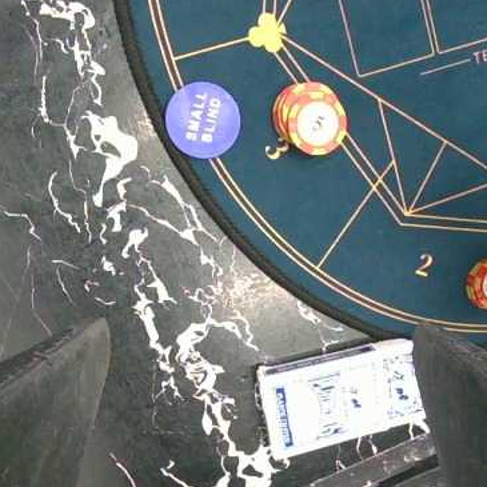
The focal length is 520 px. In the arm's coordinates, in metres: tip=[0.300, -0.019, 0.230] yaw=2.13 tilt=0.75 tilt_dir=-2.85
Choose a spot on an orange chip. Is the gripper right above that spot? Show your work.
Orange chip: at (310, 118)
Going straight down, the gripper lands at: (187, 249)
Offset right in the picture ≈ 0.078 m
Offset up in the picture ≈ 0.085 m
Picture right, in the arm's axes = (cos(yaw), sin(yaw)) = (cos(2.13), sin(2.13)) = (-0.531, 0.848)
Picture up, in the arm's axes = (-sin(yaw), cos(yaw)) = (-0.848, -0.531)
Move = offset right * picture right + offset up * picture up = 0.078 * (-0.531, 0.848) + 0.085 * (-0.848, -0.531) = (-0.113, 0.021) m
New position = tip + move = (0.300, -0.019) + (-0.113, 0.021) = (0.187, 0.002) m
Length of the move = sqrt((-0.113)^2 + 0.021^2) = 0.115 m
Lined up (within 0.02 m)? 0.115 >= 0.02, so no
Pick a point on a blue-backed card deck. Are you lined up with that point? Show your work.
Blue-backed card deck: at (342, 395)
Going straight down, the gripper lands at: (187, 249)
Offset right in the picture ≈ 0.109 m
Offset up in the picture ≈ -0.108 m
Picture right, in the arm's axes = (cos(yaw), sin(yaw)) = (cos(2.13), sin(2.13)) = (-0.531, 0.848)
Picture up, in the arm's axes = (-sin(yaw), cos(yaw)) = (-0.848, -0.531)
Move = offset right * picture right + offset up * picture up = 0.109 * (-0.531, 0.848) + (-0.108) * (-0.848, -0.531) = (0.034, 0.150) m
New position = tip + move = (0.300, -0.019) + (0.034, 0.150) = (0.334, 0.131) m
Length of the move = sqrt(0.034^2 + 0.150^2) = 0.154 m
Lined up (within 0.02 m)? 0.154 >= 0.02, so no
